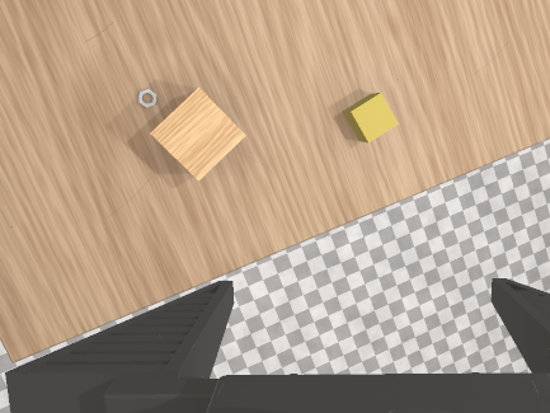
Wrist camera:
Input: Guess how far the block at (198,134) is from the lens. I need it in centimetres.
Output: 39.8 cm
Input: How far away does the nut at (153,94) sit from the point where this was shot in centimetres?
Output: 43.0 cm
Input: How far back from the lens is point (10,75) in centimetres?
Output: 42.3 cm
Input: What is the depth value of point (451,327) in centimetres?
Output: 129.8 cm
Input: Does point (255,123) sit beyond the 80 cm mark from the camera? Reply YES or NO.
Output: NO
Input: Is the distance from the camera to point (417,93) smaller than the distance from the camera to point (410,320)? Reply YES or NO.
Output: YES
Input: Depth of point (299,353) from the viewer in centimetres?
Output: 126.2 cm
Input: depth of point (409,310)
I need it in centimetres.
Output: 127.7 cm
